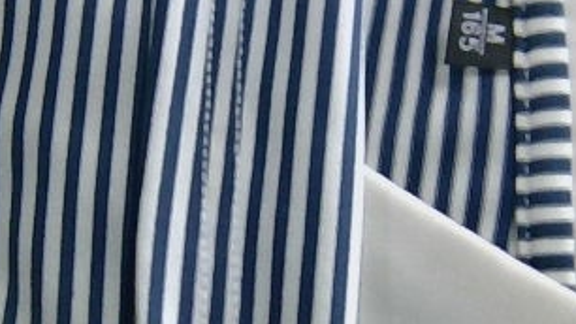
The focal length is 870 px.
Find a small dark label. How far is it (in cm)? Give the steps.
Location: (479, 29)
Opposite edges: (448, 31), (510, 38)
Span in pixels = √((510 - 448)² + (38 - 31)²) = 62 px
Physical span ≈ 1.3 cm
Distance from the camera = focal length · physical span / span in pixels = 870 · 1.3 / 62 = 18.2 cm
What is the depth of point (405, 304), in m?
0.171
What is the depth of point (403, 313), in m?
0.170
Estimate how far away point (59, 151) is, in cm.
18.0
